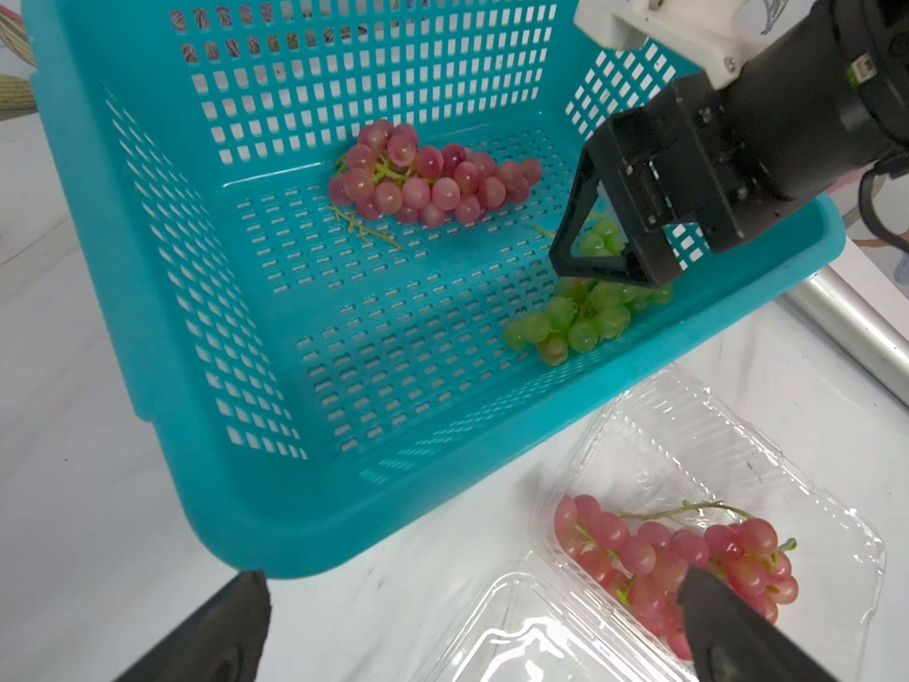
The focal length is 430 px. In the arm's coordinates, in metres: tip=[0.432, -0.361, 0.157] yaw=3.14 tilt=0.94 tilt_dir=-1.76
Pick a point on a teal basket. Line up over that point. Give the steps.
Teal basket: at (332, 392)
Where the gripper would land: (410, 583)
Error right in the image ≈ -0.050 m
Error up in the image ≈ 0.091 m
Image right, in the arm's axes = (cos(yaw), sin(yaw)) = (cos(3.14), sin(3.14)) = (-1.000, 0.002)
Image up, in the arm's axes = (-sin(yaw), cos(yaw)) = (-0.002, -1.000)
Move = error right × image right + error up × image up = -0.050 × (-1.000, 0.002) + 0.091 × (-0.002, -1.000) = (0.050, -0.091) m
New position = tip + move = (0.432, -0.361) + (0.050, -0.091) = (0.482, -0.452) m
Distance to move = √(0.050² + (-0.091)²) = 0.104 m
Lined up before moving (within 0.02 m)? 0.104 ≥ 0.02, so no
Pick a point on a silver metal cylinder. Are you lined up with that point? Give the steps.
Silver metal cylinder: at (827, 299)
Where the gripper would land: (410, 583)
Error right in the image ≈ 0.311 m
Error up in the image ≈ 0.185 m
Image right, in the arm's axes = (cos(yaw), sin(yaw)) = (cos(3.14), sin(3.14)) = (-1.000, 0.002)
Image up, in the arm's axes = (-sin(yaw), cos(yaw)) = (-0.002, -1.000)
Move = error right × image right + error up × image up = 0.311 × (-1.000, 0.002) + 0.185 × (-0.002, -1.000) = (-0.311, -0.184) m
New position = tip + move = (0.432, -0.361) + (-0.311, -0.184) = (0.121, -0.545) m
Distance to move = √((-0.311)² + (-0.184)²) = 0.361 m
Lined up (within 0.02 m)? 0.361 ≥ 0.02, so no
